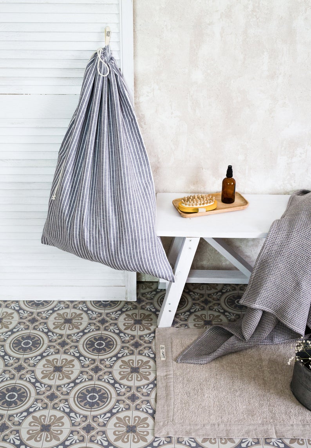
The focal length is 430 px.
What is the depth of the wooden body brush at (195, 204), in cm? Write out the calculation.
Edges: (178, 204), (217, 202)
Physical span across the line of sight ≈ 16.1 cm
Apparent span = sqrt((217 - 178)^2 + (204 - 202)^2) = 39 px
Depth = focal length * physical span / apparent span = 430 * 16.1 / 39 = 177.5 cm
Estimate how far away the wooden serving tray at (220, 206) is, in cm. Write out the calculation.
Edges: (176, 210), (247, 200)
Physical span across the line of sight ≈ 30.2 cm
Apparent span = sqrt((247 - 176)^2 + (210 - 200)^2) = 72 px
Depth = focal length * physical span / apparent span = 430 * 30.2 / 72 = 180.4 cm
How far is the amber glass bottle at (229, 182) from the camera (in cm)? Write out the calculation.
Edges: (229, 165), (227, 203)
Physical span across the line of sight ≈ 16.6 cm
Apparent span = sqrt((229 - 227)^2 + (203 - 165)^2) = 38 px
Depth = focal length * physical span / apparent span = 430 * 16.6 / 38 = 187.8 cm
